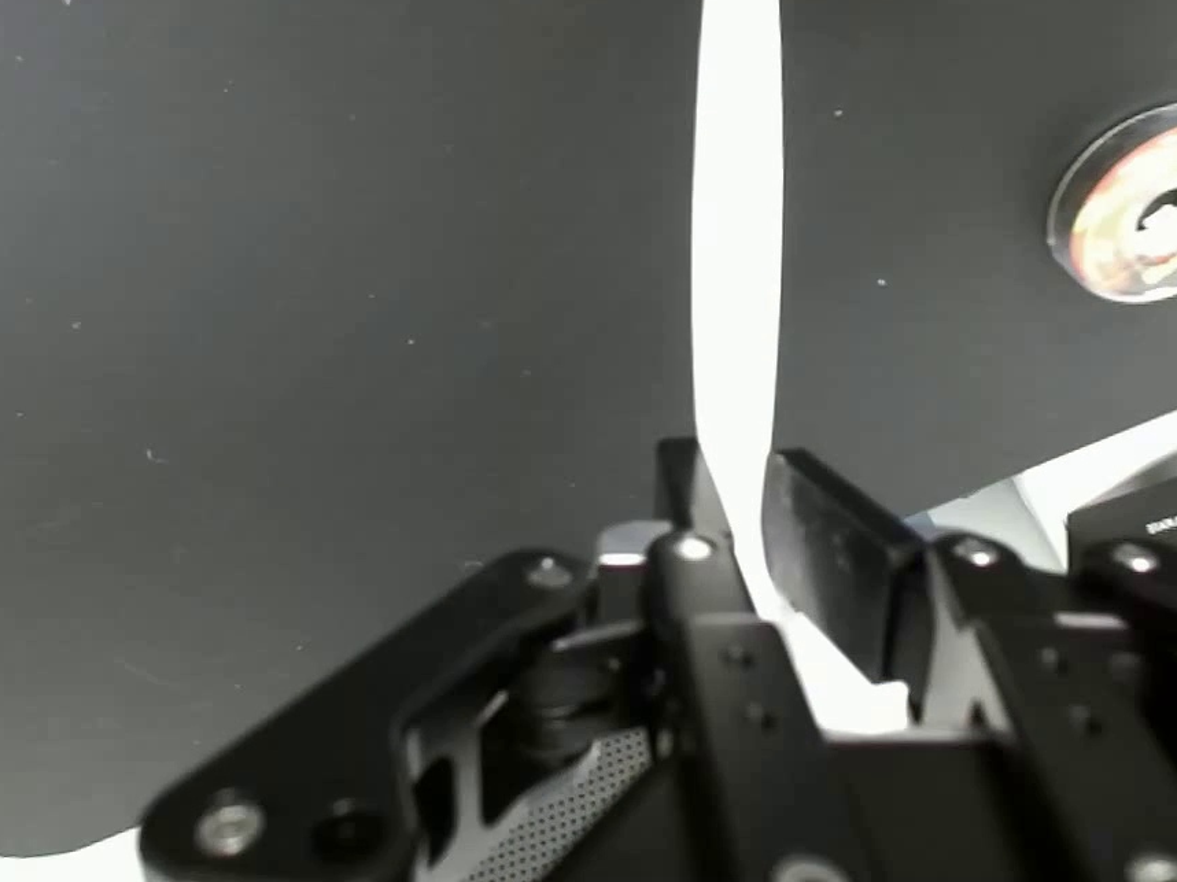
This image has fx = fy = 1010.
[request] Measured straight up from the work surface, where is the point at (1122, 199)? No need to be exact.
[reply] 17 mm
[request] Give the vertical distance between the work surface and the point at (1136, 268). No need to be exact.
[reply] 19 mm
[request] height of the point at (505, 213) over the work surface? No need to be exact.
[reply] 0 mm
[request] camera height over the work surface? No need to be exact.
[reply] 295 mm
